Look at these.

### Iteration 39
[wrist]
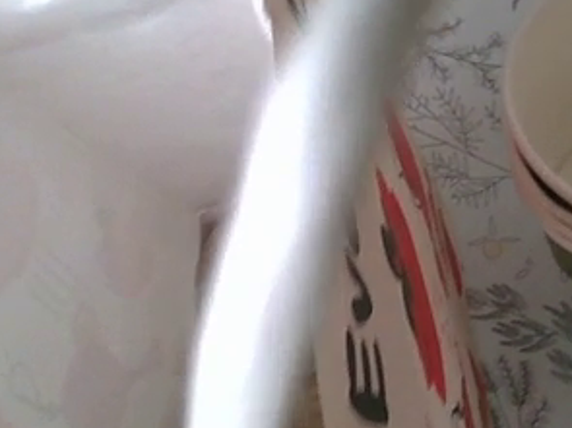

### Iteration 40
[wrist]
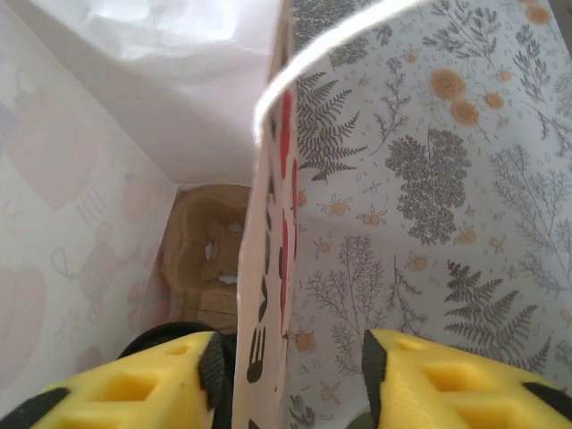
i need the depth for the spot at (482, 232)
35.0 centimeters
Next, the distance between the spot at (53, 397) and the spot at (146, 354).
1.9 centimeters
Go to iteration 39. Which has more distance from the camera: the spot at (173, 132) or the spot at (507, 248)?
the spot at (507, 248)
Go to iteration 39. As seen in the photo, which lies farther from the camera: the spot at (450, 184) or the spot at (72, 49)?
the spot at (450, 184)
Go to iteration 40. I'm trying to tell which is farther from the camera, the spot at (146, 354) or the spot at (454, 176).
the spot at (454, 176)
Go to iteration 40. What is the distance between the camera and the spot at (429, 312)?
32.8 centimeters
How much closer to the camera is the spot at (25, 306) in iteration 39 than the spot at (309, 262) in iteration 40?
9.1 centimeters
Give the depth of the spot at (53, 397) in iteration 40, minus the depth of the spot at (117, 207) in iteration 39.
-24.9 centimeters
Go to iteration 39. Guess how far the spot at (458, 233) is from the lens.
36.8 centimeters
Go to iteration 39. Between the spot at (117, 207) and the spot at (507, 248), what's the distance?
18.1 centimeters
